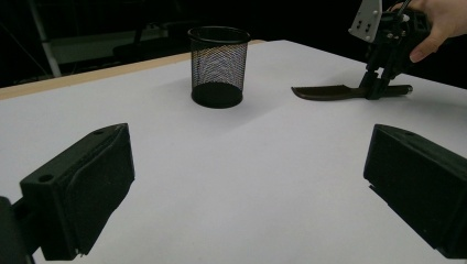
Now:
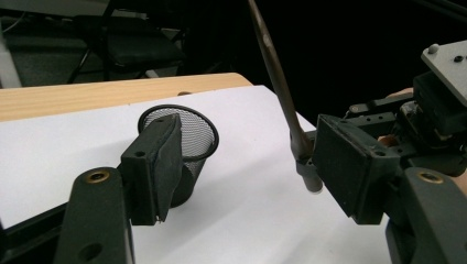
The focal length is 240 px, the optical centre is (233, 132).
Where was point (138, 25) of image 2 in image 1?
[164, 42]
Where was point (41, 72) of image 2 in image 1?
hidden
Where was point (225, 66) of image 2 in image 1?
hidden
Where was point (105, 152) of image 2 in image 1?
[166, 87]
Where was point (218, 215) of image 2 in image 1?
[267, 109]
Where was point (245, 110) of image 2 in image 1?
[271, 55]
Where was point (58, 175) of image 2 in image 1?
[138, 100]
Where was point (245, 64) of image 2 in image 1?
hidden
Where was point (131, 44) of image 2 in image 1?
[162, 55]
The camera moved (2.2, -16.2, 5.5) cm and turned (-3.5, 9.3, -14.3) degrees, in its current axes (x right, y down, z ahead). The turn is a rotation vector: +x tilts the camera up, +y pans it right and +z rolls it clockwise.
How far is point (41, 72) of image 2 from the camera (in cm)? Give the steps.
Match in image 1: hidden, so can't triangulate
Estimated depth ≈ 130.6 cm
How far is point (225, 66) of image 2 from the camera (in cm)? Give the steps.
Match in image 1: hidden, so can't triangulate
Estimated depth ≈ 153.0 cm
